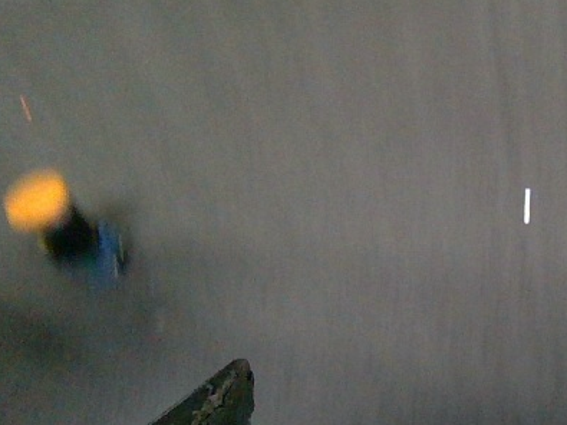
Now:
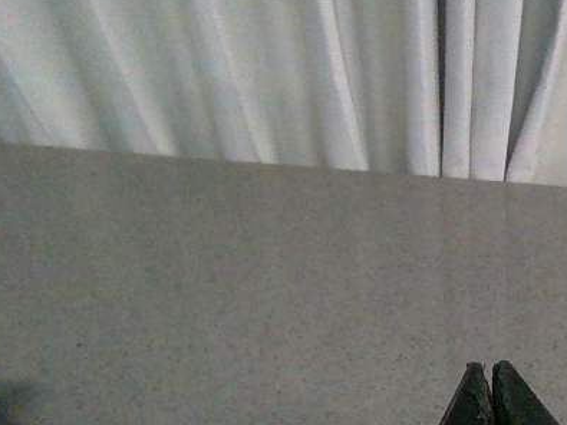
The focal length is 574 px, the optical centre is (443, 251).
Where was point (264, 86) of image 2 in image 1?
out of view
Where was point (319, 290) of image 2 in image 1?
[372, 93]
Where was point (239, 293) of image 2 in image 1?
[295, 103]
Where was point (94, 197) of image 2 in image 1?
[139, 26]
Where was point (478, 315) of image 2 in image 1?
[533, 101]
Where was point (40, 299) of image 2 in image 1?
[115, 127]
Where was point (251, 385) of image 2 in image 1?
[320, 184]
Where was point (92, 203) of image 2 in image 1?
[139, 32]
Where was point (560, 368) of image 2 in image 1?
out of view
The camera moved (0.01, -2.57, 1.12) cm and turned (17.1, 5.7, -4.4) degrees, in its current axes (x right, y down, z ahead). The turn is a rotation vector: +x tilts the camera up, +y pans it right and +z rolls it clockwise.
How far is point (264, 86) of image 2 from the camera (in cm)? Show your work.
In image 1: out of view, so can't triangulate
Depth by eye ≈ 66.2 cm
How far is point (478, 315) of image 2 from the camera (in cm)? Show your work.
In image 1: (533, 101)
Lens distortion: small
Corrected for the turn = (533, 101) rotated by (-17.1, -5.7, 4.4) degrees = (477, 281)
Shift in y = 281 - 315 = -34 px
Pixels from centre = 281 - 251 = 30 px
Depth = (focal length · move down - pixels from centre · move ahead) / shift = (574 · (-2.57) - 30 · 1.12) / (-34) = (-1475.18 - 33.6) / (-34) = -1508.78 / (-34) = 44.4 cm
